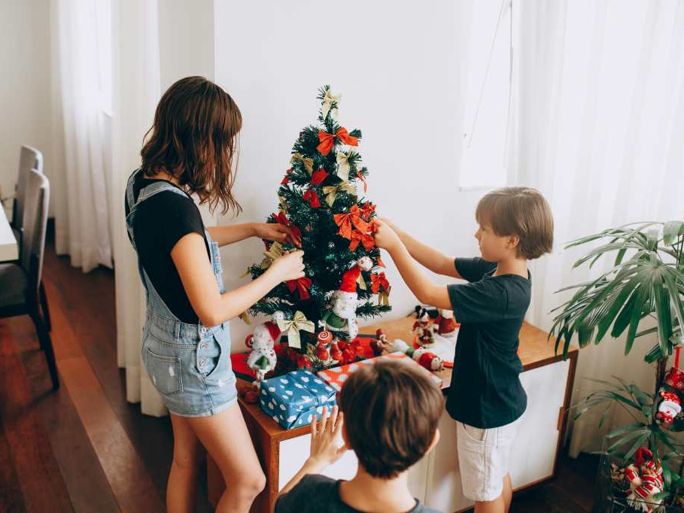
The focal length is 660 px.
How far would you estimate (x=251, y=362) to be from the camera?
1.99m

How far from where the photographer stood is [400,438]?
1.10 meters

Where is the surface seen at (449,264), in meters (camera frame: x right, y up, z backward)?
(0.34, -0.02, -2.06)

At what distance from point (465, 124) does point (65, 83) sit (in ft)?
9.60

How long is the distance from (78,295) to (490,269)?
9.55 feet

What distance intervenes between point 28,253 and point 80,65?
1721 millimetres

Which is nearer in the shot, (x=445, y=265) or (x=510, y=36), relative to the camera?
(x=445, y=265)

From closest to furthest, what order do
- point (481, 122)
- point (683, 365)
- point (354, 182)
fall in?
point (354, 182), point (683, 365), point (481, 122)

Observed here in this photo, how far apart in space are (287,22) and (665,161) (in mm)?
1398

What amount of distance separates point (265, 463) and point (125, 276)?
1.24 meters

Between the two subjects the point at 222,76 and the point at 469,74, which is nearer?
the point at 222,76

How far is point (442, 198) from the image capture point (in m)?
2.62

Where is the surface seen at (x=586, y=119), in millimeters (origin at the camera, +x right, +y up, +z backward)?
(913, 510, -2469)

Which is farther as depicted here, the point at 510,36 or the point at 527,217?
the point at 510,36

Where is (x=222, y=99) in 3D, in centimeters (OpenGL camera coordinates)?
(-28, 37, -153)

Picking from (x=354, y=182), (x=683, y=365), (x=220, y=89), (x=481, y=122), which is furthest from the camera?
(x=481, y=122)

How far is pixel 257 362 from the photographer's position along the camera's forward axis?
1.98 metres

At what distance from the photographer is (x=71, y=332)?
11.6 feet

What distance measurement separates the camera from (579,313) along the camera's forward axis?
1978mm

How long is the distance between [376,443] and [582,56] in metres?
1.91

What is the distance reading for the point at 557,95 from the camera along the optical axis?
2502mm

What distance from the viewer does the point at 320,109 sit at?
1.93 metres

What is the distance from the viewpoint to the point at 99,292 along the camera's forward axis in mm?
4086
